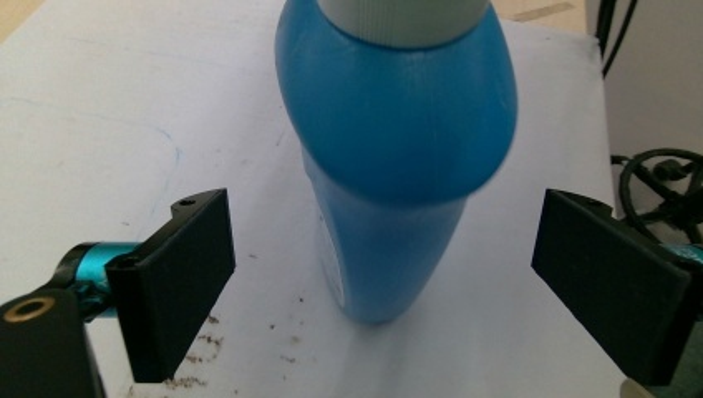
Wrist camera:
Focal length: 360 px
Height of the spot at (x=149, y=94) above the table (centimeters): 0.0
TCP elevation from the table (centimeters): 11.4
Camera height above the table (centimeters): 21.8
